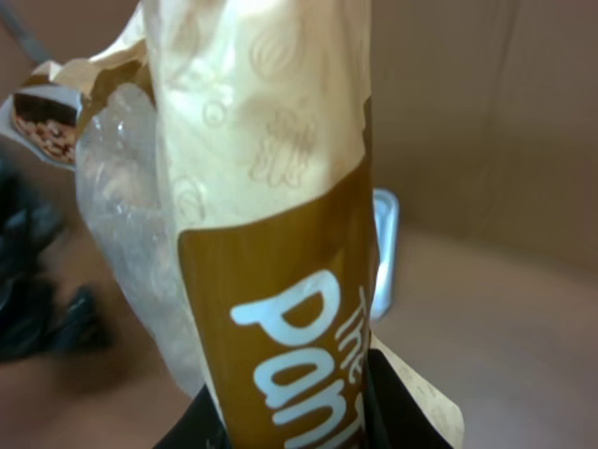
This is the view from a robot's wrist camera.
point (432, 364) depth (from camera): 17.0 inches
point (432, 364) to point (385, 212) dist: 6.8 inches
point (104, 356) to point (310, 281) dist: 21.6 inches
3D dist point (35, 203) to point (128, 237): 9.8 inches
point (35, 203) z distance from camera: 13.3 inches
distance from camera to point (310, 281): 2.4 inches
point (128, 237) vs point (104, 356) farther: Point (104, 356)
